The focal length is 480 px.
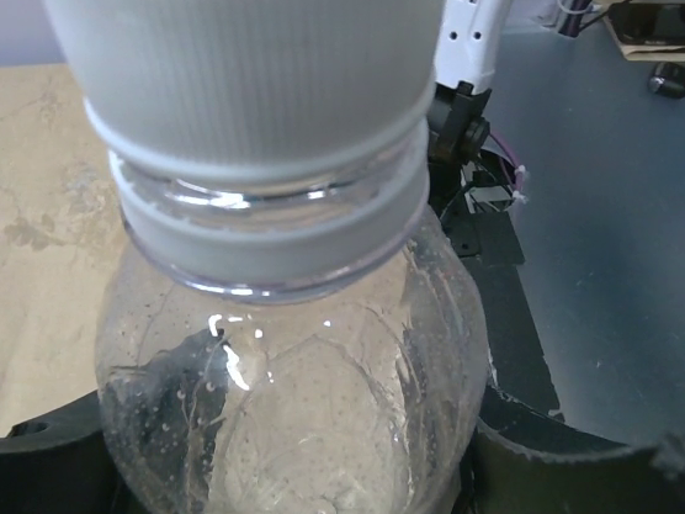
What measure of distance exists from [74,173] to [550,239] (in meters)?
0.530

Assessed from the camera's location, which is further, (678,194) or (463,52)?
(678,194)

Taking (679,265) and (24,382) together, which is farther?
(679,265)

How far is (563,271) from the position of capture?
0.473 metres

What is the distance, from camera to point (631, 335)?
0.437 m

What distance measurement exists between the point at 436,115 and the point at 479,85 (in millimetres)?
41

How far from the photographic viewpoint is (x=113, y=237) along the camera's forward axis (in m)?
0.502

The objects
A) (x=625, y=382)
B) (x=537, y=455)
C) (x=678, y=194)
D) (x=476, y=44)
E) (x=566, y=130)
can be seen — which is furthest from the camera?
(x=566, y=130)

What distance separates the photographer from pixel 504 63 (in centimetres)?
63.9

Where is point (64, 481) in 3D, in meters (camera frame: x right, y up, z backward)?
(-0.034, -0.027, -0.057)

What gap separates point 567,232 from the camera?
49.7 cm

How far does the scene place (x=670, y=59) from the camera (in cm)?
63.9

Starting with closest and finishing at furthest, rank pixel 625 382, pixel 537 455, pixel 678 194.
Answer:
pixel 537 455
pixel 625 382
pixel 678 194

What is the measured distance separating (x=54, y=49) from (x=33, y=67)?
37 mm

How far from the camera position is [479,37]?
0.368 meters

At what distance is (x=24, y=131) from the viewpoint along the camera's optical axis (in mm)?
582

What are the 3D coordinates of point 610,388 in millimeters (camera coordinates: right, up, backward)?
(231, -114, -412)

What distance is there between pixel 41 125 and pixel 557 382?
0.647 m

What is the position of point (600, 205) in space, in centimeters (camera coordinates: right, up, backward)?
(27.8, 5.6, -51.5)

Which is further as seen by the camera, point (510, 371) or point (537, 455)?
point (510, 371)

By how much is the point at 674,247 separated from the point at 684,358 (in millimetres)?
122

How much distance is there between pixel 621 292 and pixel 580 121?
0.769 feet

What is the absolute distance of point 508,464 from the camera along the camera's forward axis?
58 millimetres
